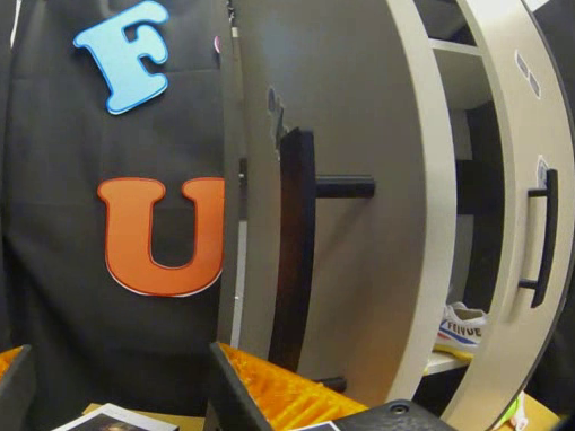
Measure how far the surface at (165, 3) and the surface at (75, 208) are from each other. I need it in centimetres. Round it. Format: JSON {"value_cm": 68}
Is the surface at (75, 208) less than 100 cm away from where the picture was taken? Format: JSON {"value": true}
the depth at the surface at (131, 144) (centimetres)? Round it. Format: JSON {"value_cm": 77}
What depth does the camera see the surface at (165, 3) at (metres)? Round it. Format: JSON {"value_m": 0.80}
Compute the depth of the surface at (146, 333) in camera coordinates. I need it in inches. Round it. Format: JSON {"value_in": 29}
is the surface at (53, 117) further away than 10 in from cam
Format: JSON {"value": true}
